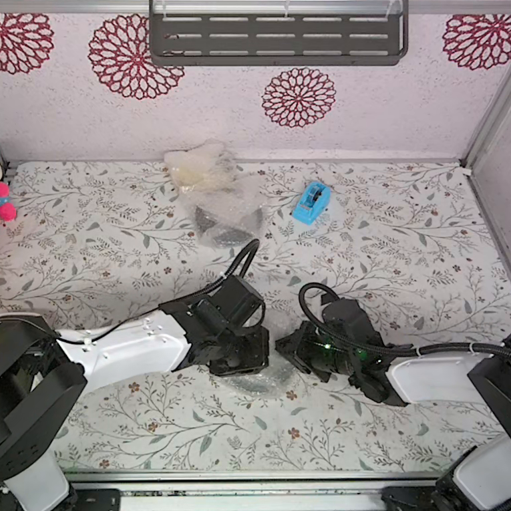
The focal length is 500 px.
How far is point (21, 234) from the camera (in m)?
1.105
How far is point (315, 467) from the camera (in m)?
0.804
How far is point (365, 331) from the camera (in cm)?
73.2
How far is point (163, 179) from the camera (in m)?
1.210
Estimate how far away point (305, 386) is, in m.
0.888
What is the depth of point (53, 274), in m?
1.040
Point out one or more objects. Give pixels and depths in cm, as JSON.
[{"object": "cream plate with black flowers", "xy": [210, 162], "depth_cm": 118.1}, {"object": "blue tape dispenser", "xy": [312, 203], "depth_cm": 112.2}]
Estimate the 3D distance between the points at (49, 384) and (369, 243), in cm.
81.0
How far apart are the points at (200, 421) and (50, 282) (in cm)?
41.7
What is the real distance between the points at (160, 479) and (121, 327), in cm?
38.9
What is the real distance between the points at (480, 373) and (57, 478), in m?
0.506
